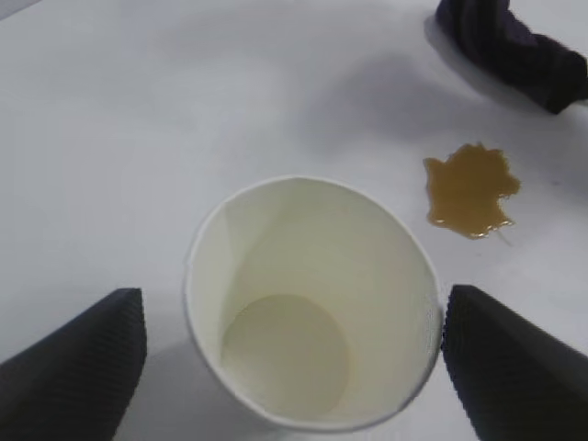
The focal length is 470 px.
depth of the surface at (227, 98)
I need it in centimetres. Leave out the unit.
27.0
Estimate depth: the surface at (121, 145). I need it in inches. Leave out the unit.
9.5
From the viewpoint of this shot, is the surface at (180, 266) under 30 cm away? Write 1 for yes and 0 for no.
1
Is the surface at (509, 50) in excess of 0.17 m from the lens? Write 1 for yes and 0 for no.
1
